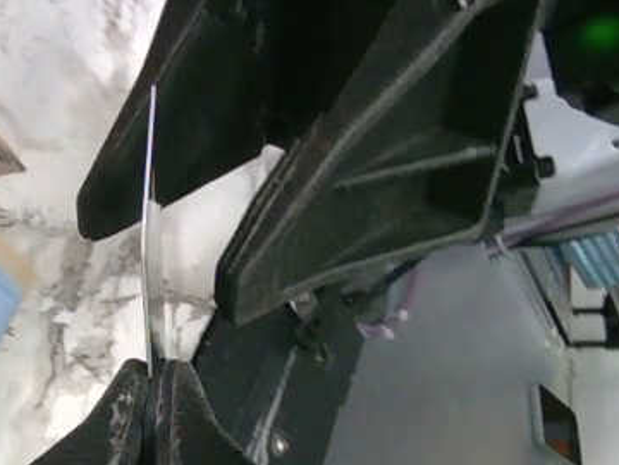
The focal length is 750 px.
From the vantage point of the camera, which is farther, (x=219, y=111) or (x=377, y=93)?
(x=219, y=111)

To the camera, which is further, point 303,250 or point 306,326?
point 306,326

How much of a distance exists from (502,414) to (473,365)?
0.263ft

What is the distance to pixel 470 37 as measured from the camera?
182 millimetres

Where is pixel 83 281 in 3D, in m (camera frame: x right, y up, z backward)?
(-0.104, -0.022, -0.331)

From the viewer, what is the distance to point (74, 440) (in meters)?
0.095

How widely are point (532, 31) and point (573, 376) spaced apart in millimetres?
937

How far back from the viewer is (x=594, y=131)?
0.436 m

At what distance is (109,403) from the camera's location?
11.0cm

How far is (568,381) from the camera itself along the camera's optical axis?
3.331ft

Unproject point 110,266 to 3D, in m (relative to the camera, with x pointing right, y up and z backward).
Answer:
(-0.096, -0.016, -0.349)

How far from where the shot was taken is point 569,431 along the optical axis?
3.086 feet

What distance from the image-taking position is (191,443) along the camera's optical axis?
94 mm

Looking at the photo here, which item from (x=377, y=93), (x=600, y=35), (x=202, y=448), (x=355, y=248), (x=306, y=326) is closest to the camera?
(x=202, y=448)

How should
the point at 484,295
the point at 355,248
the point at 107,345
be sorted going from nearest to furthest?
the point at 355,248 → the point at 107,345 → the point at 484,295

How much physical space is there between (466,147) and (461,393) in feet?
1.755

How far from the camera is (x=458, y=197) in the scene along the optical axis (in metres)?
0.198

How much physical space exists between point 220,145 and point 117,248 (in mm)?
168

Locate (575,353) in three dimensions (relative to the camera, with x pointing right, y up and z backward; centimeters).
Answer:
(35.8, -16.8, -107.7)

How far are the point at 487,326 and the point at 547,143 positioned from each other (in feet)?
1.256

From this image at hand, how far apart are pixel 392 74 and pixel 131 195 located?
0.068m

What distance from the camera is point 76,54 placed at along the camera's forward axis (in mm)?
366

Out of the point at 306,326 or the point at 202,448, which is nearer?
the point at 202,448
